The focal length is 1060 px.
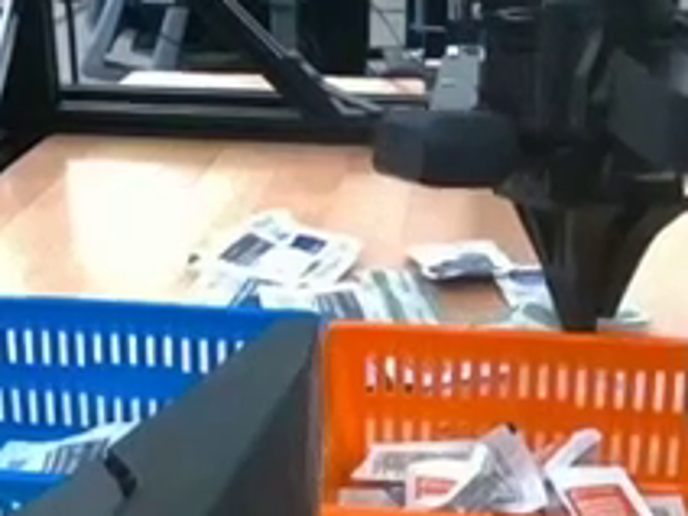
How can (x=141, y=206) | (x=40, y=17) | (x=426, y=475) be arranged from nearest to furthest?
(x=426, y=475) → (x=141, y=206) → (x=40, y=17)

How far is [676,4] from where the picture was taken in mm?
384

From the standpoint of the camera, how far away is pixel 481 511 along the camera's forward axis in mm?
338

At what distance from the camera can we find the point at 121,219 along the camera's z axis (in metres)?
0.632

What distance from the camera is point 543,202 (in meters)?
0.417

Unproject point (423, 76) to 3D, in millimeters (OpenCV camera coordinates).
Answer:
(66, -150, 865)

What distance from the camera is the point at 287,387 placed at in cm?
9.0

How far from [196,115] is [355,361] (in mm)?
422

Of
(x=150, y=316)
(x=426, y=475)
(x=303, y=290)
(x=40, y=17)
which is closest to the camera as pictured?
(x=426, y=475)

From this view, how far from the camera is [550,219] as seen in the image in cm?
44.3

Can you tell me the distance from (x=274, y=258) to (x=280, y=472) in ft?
1.568

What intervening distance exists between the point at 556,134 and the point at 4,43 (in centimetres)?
46.7

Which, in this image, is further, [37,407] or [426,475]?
[37,407]

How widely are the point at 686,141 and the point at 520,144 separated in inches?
2.61

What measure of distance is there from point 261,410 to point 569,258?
1.204 ft

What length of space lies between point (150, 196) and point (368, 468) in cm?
33.5

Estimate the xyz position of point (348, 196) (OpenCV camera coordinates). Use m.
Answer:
(0.004, -0.039, 0.662)

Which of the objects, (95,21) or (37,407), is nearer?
(37,407)

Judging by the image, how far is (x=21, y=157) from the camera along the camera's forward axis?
0.743 meters

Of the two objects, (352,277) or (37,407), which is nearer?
(37,407)

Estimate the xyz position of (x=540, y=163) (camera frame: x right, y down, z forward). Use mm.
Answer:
(76, -37, 405)

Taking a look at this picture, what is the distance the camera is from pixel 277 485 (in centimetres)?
8.6

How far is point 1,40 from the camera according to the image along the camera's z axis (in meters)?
0.732
